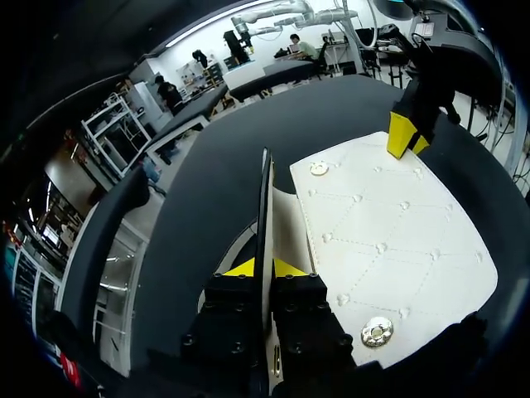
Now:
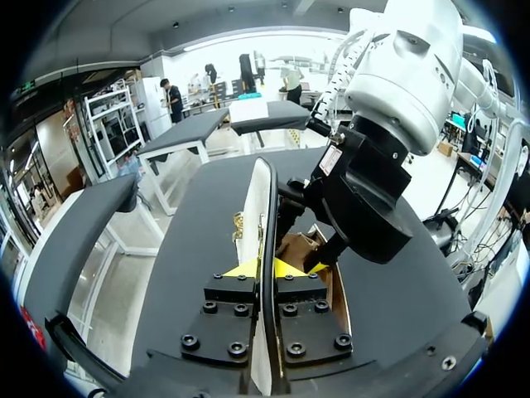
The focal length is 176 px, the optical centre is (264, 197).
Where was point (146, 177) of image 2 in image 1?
[162, 173]
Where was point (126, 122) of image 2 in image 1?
[130, 130]
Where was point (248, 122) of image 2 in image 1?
[246, 85]
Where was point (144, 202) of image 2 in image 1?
[159, 191]
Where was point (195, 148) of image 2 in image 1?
[199, 124]
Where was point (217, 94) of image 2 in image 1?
[213, 76]
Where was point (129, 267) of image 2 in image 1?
hidden
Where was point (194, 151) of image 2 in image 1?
[199, 128]
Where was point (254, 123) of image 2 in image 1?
[253, 84]
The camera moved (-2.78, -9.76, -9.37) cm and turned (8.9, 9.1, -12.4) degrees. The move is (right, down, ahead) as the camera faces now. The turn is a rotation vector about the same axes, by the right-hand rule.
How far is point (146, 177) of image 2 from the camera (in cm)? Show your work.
In image 1: (162, 173)
Lens distortion: too large to triangulate
Depth ≈ 273.9 cm
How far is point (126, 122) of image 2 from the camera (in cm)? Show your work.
In image 1: (130, 130)
Lens distortion: too large to triangulate
Depth ≈ 286.6 cm
